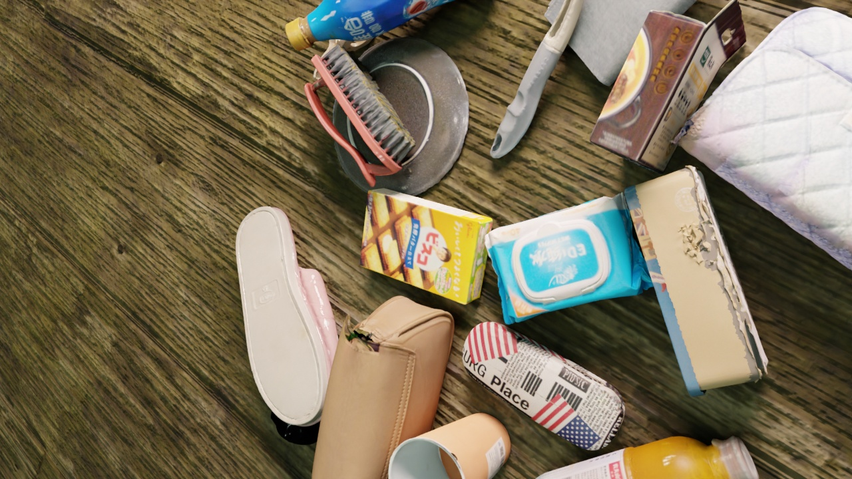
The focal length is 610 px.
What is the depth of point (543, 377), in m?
0.551
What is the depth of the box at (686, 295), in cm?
48.2
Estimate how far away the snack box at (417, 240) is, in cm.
63.5
